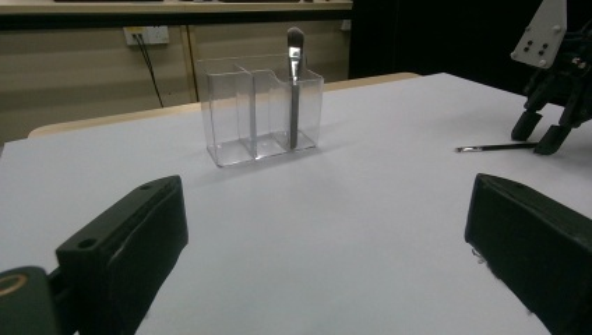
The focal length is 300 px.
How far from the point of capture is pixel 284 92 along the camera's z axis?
31.6cm

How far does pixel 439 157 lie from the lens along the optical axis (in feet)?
1.205

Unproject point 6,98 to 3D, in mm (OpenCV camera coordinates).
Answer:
(-1098, -262, 1140)

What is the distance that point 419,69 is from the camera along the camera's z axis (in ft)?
4.581

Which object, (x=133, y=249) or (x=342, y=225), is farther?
(x=342, y=225)

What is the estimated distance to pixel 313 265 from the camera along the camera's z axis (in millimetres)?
221

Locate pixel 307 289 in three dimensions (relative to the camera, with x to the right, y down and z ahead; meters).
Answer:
(0.008, 0.082, 0.203)

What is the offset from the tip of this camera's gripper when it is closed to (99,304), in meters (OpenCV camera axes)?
(-0.048, 0.020, -0.055)

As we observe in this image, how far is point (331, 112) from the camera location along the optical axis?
47.9 cm

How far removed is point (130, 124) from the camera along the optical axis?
0.413 meters

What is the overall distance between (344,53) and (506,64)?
3.468 feet

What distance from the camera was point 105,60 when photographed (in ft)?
4.110

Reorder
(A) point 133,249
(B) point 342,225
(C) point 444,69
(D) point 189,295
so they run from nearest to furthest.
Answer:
(A) point 133,249, (D) point 189,295, (B) point 342,225, (C) point 444,69

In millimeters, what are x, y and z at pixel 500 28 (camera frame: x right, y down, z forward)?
(692, -473, 1020)

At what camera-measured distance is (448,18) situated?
3.916 feet

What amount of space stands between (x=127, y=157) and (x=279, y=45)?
58.27 inches

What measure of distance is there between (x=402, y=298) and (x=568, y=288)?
15.3cm

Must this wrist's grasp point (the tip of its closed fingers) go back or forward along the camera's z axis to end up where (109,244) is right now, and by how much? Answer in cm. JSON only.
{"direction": "back", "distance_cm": 5.4}

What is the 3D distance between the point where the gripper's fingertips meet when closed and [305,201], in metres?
0.173

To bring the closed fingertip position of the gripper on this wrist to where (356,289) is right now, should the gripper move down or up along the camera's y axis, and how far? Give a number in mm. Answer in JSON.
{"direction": "down", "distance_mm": 75}

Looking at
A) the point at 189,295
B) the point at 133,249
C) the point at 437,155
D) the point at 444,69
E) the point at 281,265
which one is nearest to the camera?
the point at 133,249

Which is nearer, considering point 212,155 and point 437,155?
point 212,155

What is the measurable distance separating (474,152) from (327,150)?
186mm

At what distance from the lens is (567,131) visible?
35.7 cm

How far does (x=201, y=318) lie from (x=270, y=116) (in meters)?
0.204

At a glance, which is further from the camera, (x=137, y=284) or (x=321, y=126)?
(x=321, y=126)

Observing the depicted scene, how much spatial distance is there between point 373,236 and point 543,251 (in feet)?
0.612
